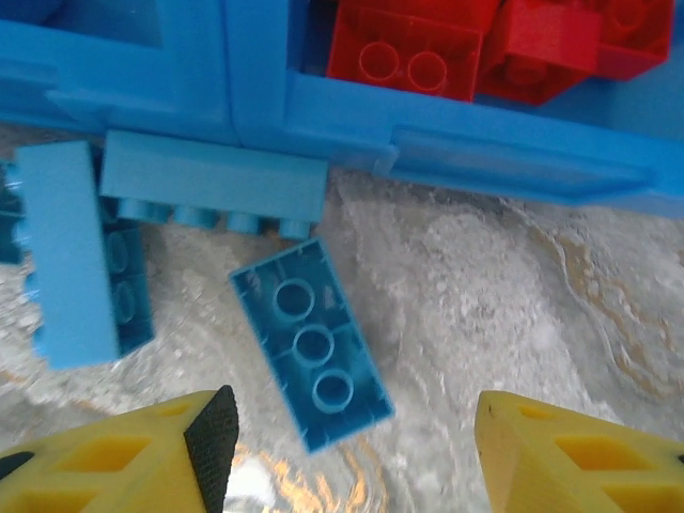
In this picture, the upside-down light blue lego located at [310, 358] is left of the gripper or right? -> left
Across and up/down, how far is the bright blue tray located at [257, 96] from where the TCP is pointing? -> left: 0.022 m, up: 0.064 m
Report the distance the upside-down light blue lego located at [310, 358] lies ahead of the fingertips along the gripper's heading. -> about 0.038 m
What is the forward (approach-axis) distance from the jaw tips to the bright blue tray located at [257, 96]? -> about 0.032 m
